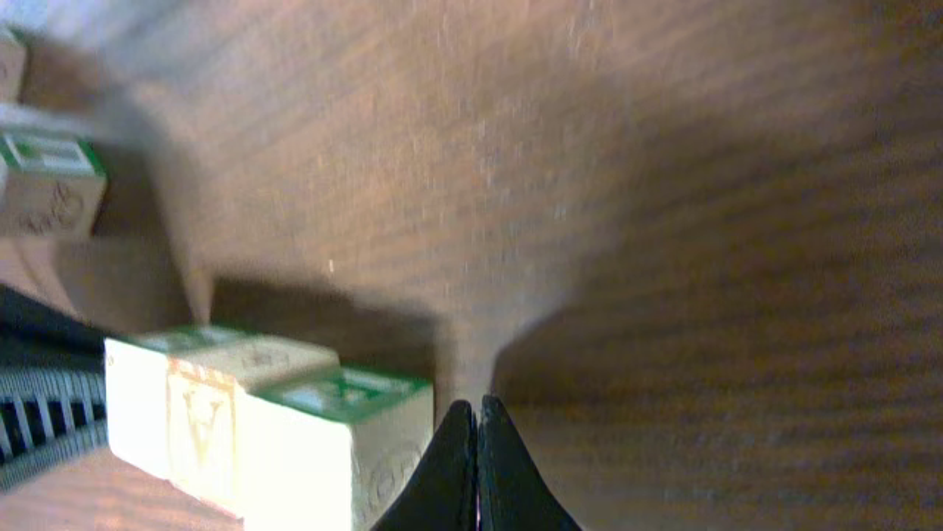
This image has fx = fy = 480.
[request] Please tell me how far I should go up or down in the end effector's frame to center on the block @ (53, 182). Use millimeters. Number only. Positive means down.
[reply] -27
[request] Which way, and how far, should the hand shift sideways to be centered on the block @ (53, 182) (millimeters)? Number only. Count left as positive.
[reply] 150
[request] From the fingertips, how far forward (along the gripper axis) is the block @ (53, 182) (millimeters)? Number only.
[reply] 96
